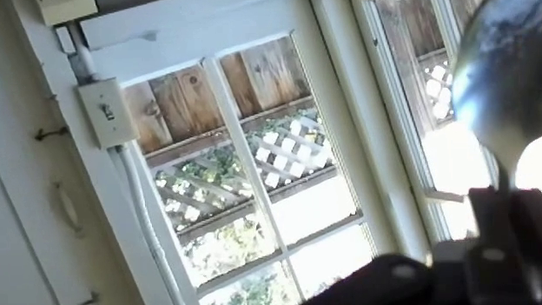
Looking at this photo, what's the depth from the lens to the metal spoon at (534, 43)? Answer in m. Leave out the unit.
0.14

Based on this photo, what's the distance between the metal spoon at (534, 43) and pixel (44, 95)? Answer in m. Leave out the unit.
1.18

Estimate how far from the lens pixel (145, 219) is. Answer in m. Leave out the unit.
1.24

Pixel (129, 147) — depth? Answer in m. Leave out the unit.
1.24

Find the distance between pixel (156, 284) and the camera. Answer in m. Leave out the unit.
1.24

